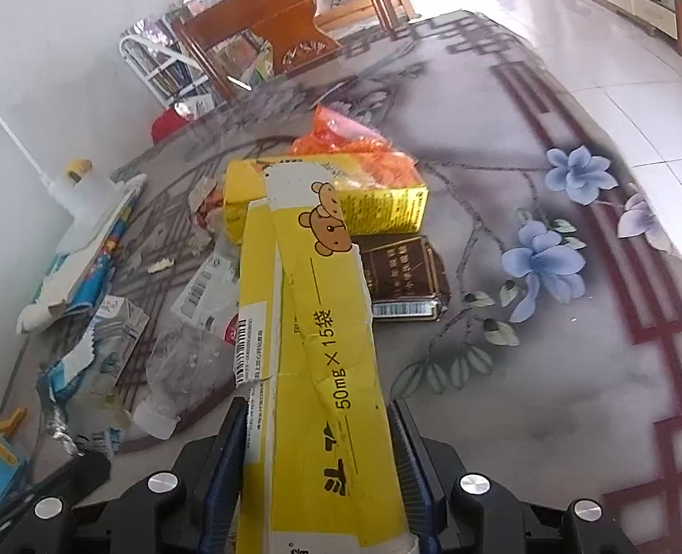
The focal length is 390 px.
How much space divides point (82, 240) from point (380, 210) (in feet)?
1.836

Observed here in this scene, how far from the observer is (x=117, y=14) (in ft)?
3.101

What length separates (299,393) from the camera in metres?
0.084

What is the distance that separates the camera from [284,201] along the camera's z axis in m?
0.101

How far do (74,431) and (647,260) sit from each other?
32.8 centimetres

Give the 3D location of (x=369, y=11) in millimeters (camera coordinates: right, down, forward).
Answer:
(163, -1369, 1680)

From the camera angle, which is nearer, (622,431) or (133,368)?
(622,431)

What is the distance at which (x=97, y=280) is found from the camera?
1.573 ft

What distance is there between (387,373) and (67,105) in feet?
3.385

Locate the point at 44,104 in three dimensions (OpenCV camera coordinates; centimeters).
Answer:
(-71.0, -44.8, 69.0)

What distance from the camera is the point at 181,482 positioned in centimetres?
6.7

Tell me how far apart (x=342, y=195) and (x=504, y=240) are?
0.110 metres

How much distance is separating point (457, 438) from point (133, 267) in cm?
44.2

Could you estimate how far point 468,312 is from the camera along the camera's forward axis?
8.79 inches

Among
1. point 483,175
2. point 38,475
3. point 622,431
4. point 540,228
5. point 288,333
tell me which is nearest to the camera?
point 288,333

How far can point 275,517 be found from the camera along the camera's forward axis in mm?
73

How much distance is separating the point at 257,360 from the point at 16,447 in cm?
54.9

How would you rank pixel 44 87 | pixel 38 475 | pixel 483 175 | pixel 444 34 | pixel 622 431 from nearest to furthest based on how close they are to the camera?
pixel 622 431 → pixel 483 175 → pixel 38 475 → pixel 444 34 → pixel 44 87

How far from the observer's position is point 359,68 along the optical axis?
1.720ft

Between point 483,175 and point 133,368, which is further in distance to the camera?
point 133,368

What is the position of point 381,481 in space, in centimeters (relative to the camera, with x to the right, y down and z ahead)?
(0.9, 4.2, 7.3)

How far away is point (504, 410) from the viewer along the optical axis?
7.07 inches

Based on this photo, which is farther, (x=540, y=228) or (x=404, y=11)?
(x=404, y=11)
